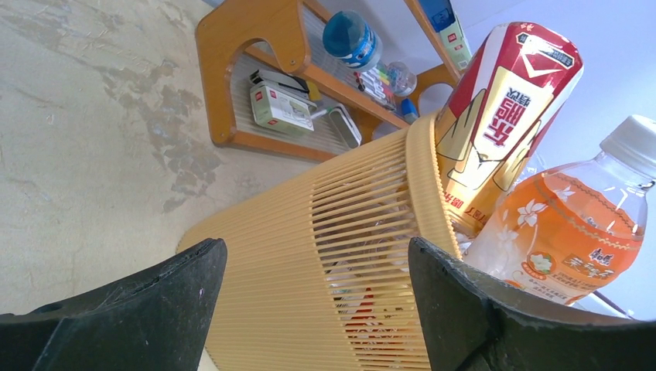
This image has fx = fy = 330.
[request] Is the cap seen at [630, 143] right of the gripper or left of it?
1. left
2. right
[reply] 2
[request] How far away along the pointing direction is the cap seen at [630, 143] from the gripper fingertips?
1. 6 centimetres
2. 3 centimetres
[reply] 2
